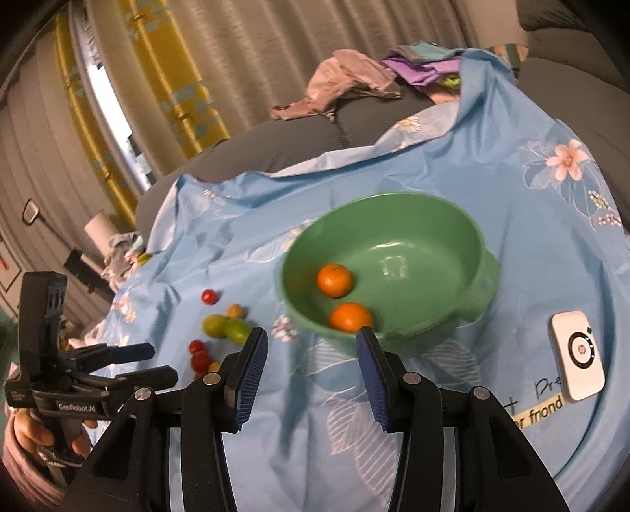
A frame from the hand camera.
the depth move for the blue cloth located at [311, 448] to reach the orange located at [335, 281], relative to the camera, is farther
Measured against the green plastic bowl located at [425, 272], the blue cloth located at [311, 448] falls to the left in the image.
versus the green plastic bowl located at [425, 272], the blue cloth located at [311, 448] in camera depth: closer
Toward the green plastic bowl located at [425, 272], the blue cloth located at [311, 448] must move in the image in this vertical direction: up.
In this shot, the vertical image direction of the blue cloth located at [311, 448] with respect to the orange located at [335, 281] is down.
